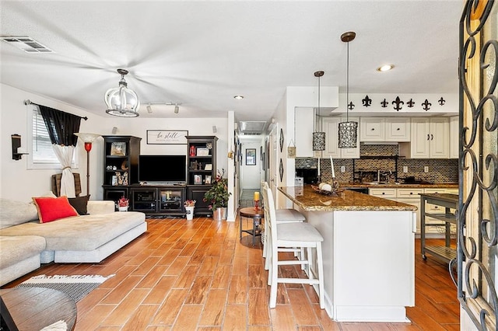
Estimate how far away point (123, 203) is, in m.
5.352
